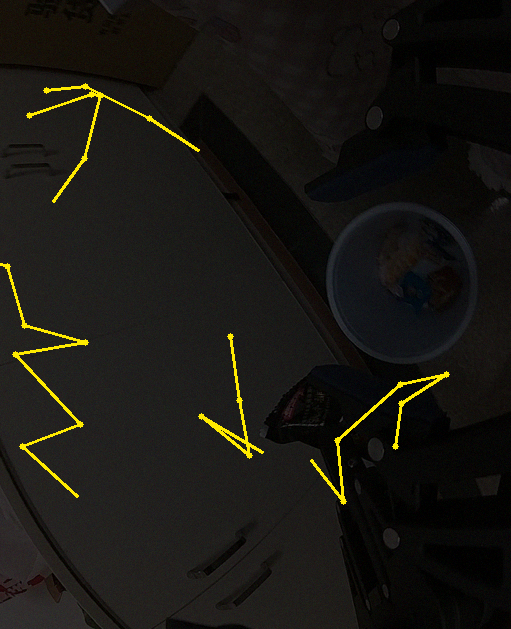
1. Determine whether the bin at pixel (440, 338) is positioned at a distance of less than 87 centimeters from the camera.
Yes.
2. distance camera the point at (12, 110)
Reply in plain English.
The photo places the point at (12, 110) at a depth of 48.3 centimeters.
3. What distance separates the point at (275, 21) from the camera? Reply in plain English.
The camera sees the point at (275, 21) at a depth of 11.8 centimeters.
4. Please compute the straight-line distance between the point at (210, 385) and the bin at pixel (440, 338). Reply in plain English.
The segment joining the point at (210, 385) and the bin at pixel (440, 338) has a length of 38.2 centimeters.
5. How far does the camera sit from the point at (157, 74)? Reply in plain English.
The estimated depth of the point at (157, 74) from the camera is 89.6 centimeters.
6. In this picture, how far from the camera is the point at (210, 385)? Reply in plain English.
The point at (210, 385) appears at a camera distance of 50.1 centimeters.
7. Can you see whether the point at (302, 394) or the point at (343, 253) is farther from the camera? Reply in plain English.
Looking at the point at (302, 394) and the point at (343, 253), the one further back is the point at (343, 253).
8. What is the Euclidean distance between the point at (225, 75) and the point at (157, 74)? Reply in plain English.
Straight-line distance, the point at (225, 75) to the point at (157, 74): 30.8 centimeters.
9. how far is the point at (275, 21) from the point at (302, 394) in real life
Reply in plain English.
The distance of the point at (302, 394) from the point at (275, 21) is about 21.7 centimeters.
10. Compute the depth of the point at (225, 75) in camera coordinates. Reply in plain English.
The distance between the lens and the point at (225, 75) is 80.3 centimeters.
